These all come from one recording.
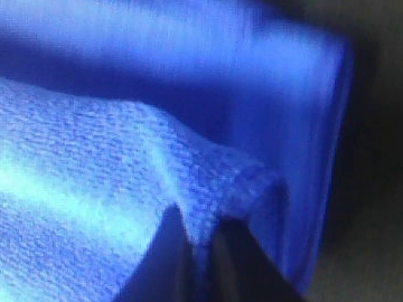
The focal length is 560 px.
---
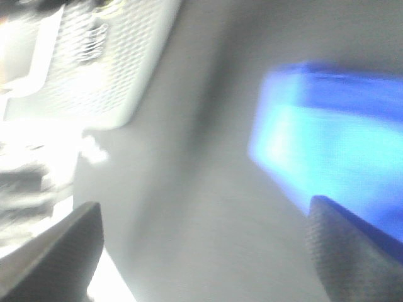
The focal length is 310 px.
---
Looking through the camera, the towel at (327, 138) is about 25.7 centimeters away.
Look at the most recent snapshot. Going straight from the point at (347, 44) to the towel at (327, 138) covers 7.6 centimeters.
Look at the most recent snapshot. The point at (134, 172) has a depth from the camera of 48.1 centimeters.
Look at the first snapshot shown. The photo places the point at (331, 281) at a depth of 17.0 centimeters.
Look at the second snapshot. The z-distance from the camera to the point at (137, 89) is 46.3 centimeters.
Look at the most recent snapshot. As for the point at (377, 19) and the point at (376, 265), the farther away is the point at (377, 19).
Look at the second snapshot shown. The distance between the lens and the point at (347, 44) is 25.4 centimeters.
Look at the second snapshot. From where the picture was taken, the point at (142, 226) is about 45.8 centimeters away.
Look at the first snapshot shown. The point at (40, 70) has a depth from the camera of 19.1 centimeters.
